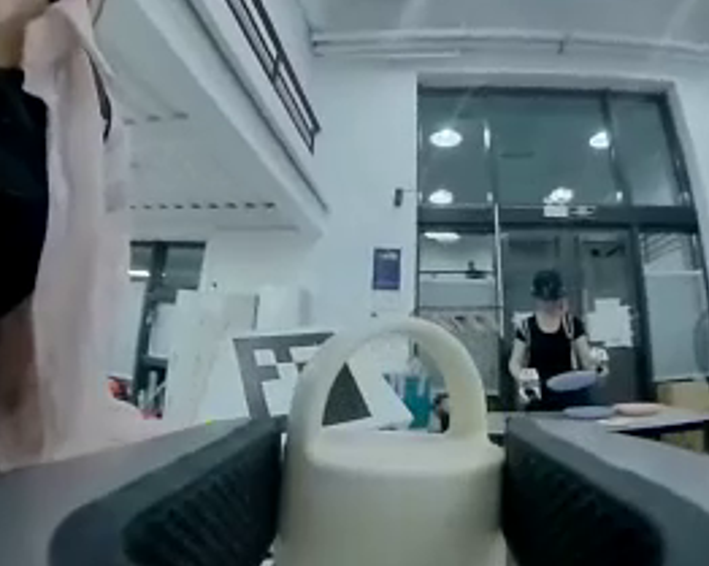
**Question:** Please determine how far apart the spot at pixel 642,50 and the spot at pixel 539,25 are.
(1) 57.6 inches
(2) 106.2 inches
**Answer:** (1) 57.6 inches

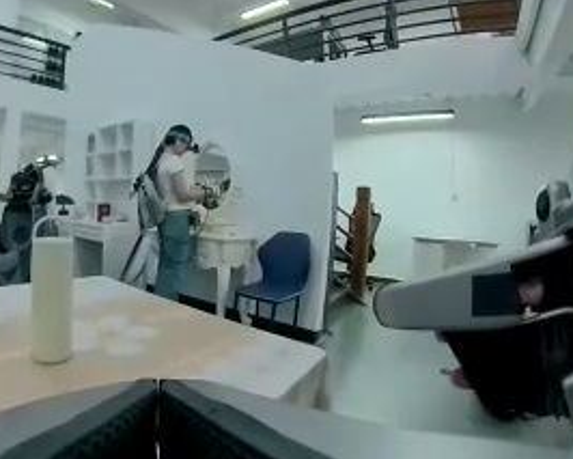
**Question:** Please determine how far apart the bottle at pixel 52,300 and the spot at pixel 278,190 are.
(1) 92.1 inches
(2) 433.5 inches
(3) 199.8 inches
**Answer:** (1) 92.1 inches

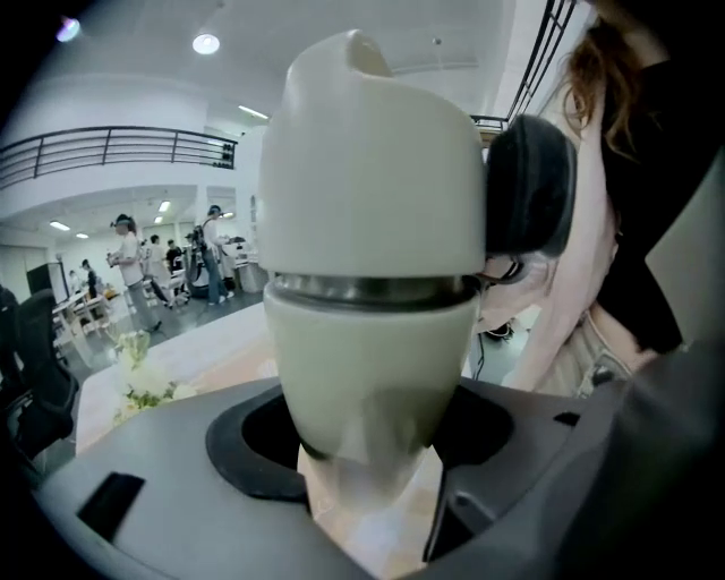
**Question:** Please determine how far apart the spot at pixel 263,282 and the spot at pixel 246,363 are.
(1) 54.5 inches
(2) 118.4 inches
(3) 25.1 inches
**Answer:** (2) 118.4 inches

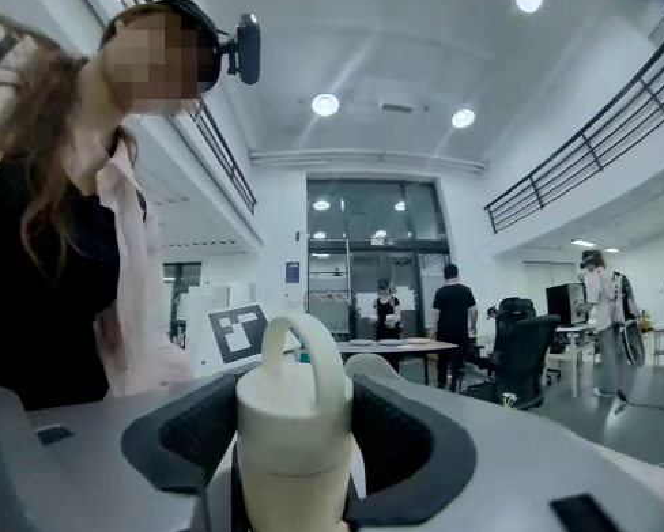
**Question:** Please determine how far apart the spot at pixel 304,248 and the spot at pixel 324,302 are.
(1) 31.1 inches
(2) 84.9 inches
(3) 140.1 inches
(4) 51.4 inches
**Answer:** (4) 51.4 inches

